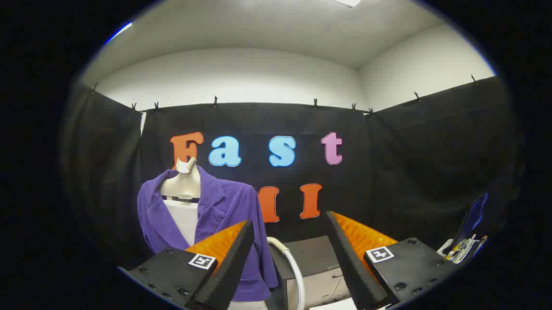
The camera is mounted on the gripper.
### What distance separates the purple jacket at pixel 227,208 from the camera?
40.3 cm

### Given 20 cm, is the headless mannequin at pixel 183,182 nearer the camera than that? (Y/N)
N

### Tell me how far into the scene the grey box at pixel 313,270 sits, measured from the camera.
43.7 cm

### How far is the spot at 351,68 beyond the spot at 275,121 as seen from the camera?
83.8 cm

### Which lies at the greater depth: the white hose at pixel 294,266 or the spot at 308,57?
the spot at 308,57

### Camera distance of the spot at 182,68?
145.4 cm

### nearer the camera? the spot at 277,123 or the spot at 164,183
the spot at 164,183

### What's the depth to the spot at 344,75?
193.7 cm

